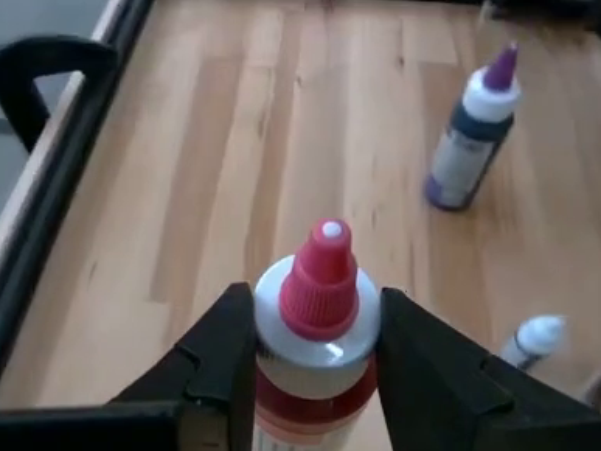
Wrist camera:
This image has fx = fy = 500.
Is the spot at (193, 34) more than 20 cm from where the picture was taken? Yes
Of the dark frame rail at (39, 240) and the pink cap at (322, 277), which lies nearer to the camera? The pink cap
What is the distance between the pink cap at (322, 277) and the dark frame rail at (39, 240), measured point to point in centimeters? 27.7 cm
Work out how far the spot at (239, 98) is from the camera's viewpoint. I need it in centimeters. 39.7 cm
